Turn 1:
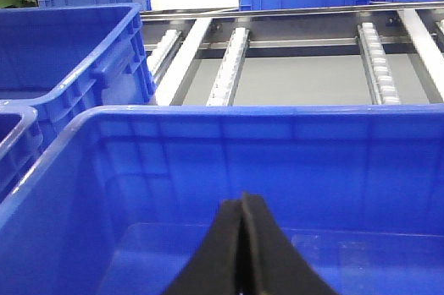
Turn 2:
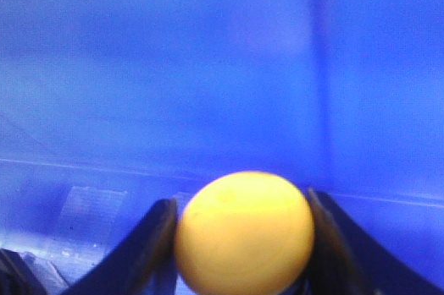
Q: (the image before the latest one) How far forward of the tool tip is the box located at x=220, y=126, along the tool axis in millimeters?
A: Approx. 264 mm.
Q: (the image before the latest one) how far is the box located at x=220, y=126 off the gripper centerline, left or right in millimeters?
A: About 15 mm to the left, I think.
